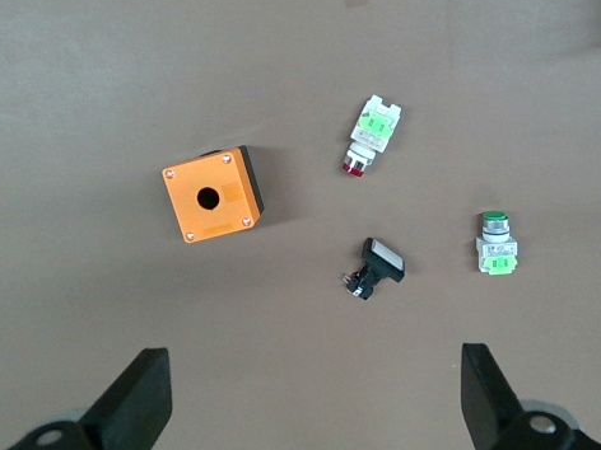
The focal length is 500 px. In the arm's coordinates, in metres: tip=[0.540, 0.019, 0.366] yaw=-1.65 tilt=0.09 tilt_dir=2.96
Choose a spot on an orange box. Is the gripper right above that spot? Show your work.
Orange box: at (209, 196)
Where the gripper would land: (343, 170)
Offset right in the picture ≈ -0.131 m
Offset up in the picture ≈ -0.016 m
Picture right, in the arm's axes = (cos(yaw), sin(yaw)) = (cos(-1.65), sin(-1.65)) = (-0.079, -0.997)
Picture up, in the arm's axes = (-sin(yaw), cos(yaw)) = (0.997, -0.079)
Move = offset right · picture right + offset up · picture up = -0.131 · (-0.079, -0.997) + (-0.016) · (0.997, -0.079) = (-0.006, 0.132) m
Goal = tip + move = (0.540, 0.019) + (-0.006, 0.132) = (0.534, 0.151) m
Distance to move = √((-0.006)² + 0.132²) = 0.132 m
Lined up (within 0.02 m)? 0.132 ≥ 0.02, so no
